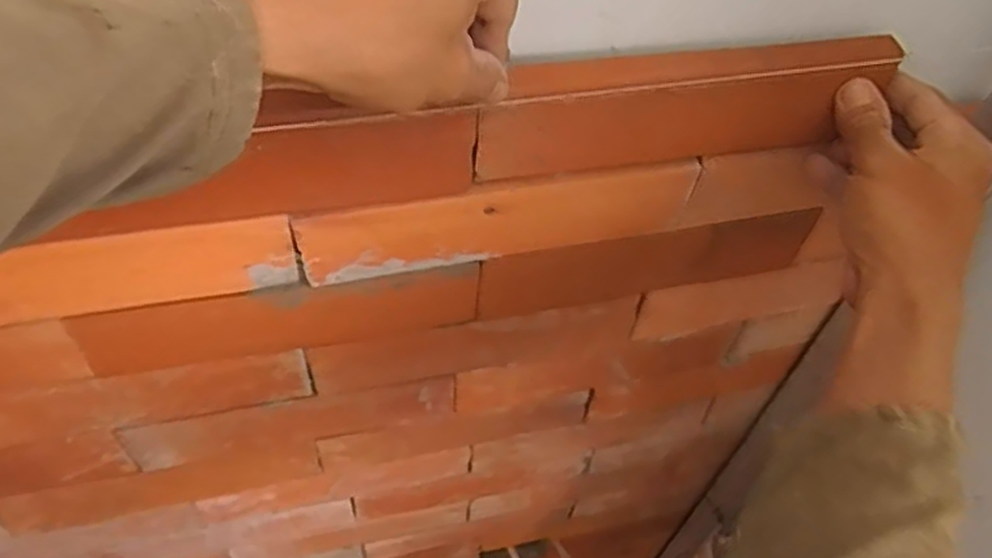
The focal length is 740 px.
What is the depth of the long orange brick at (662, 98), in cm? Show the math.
Edges: (477, 118), (892, 76)
Real span ~ 21.9 cm
Apparent span = sqrt((892 - 477)**2 + (118 - 76)**2) = 417 px
Distance = focal length * real span / apparent span = 740 * 21.9 / 417 = 38.9 cm
